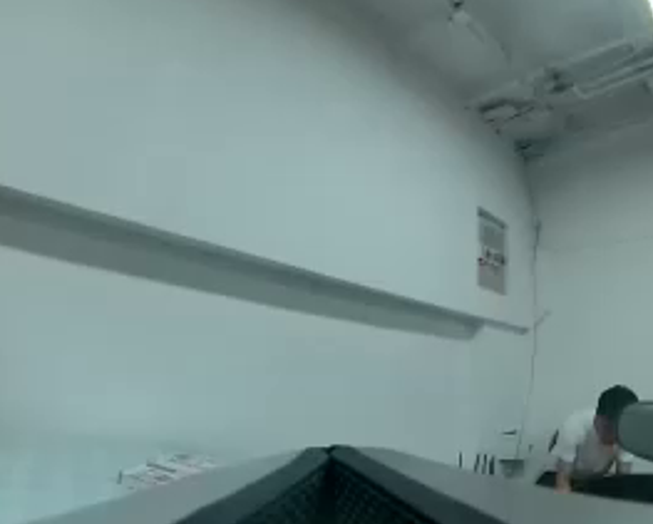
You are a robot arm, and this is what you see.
[request] Find the distance between point x=120, y=105 and the camera.
A: 6.9 ft
B: 3.7 ft
[reply] B
[request] How far away does point x=413, y=376 sit from the point where this was shot?
A: 6.9 ft
B: 50.1 ft
C: 25.8 ft
D: 13.3 ft
[reply] A
[request] Is point x=634, y=266 or point x=261, y=386 the nearer one?
A: point x=634, y=266
B: point x=261, y=386
[reply] B
[request] For the log: distance between point x=11, y=180 and point x=261, y=386?
A: 2.1 ft
B: 3.9 ft
C: 7.2 ft
D: 1.1 ft
[reply] B
